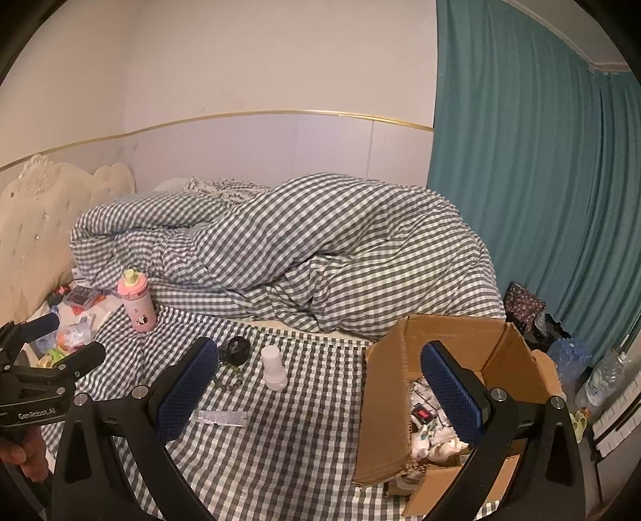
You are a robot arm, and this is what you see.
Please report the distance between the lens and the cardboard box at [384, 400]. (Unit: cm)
30.3 cm

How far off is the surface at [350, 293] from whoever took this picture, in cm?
50.4 cm

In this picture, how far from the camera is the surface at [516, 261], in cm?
141.7 cm

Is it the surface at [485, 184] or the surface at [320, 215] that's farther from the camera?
the surface at [485, 184]

